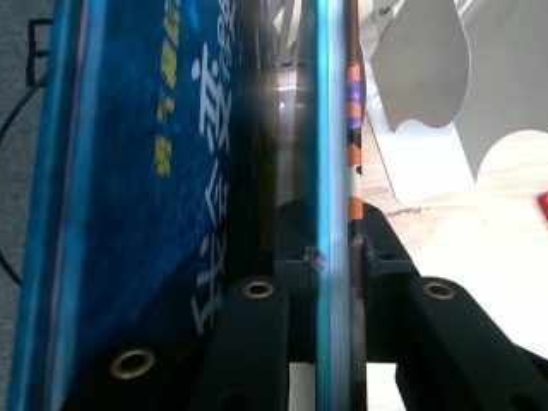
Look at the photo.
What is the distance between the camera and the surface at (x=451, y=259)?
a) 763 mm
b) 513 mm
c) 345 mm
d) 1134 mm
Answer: c)
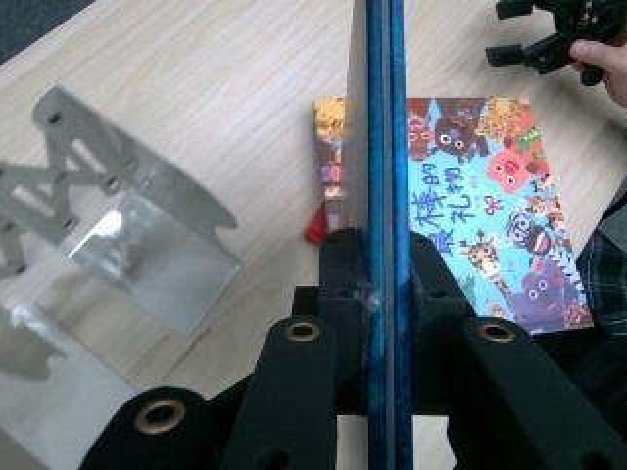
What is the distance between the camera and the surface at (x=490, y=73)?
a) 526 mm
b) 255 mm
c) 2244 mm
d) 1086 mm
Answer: a)
